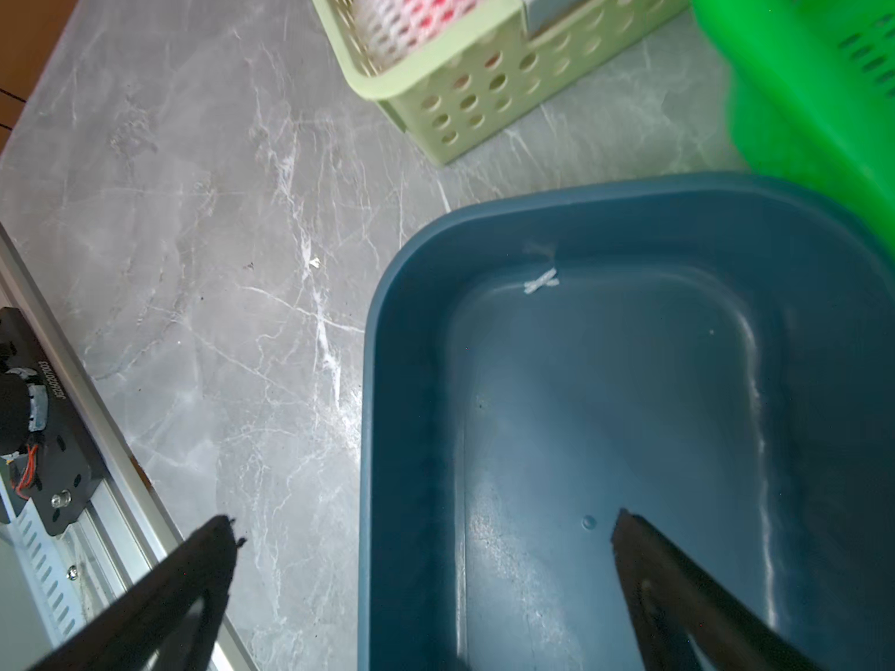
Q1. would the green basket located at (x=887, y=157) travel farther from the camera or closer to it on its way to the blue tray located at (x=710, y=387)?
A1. farther

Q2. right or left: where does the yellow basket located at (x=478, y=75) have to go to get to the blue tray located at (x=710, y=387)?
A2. right

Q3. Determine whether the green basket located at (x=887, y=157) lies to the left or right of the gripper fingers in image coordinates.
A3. right

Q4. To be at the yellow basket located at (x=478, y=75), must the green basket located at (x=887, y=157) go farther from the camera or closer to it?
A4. farther

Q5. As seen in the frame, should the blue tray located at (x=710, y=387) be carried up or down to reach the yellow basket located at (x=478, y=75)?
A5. up

